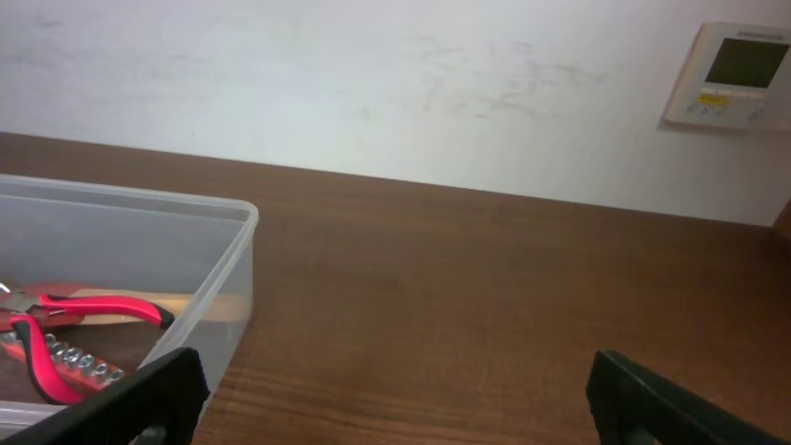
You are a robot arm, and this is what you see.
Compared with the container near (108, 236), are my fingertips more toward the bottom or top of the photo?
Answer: bottom
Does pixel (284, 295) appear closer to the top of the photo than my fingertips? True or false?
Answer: true
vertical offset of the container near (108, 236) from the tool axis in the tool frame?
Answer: 7.4 centimetres down
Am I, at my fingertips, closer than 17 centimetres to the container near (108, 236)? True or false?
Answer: false
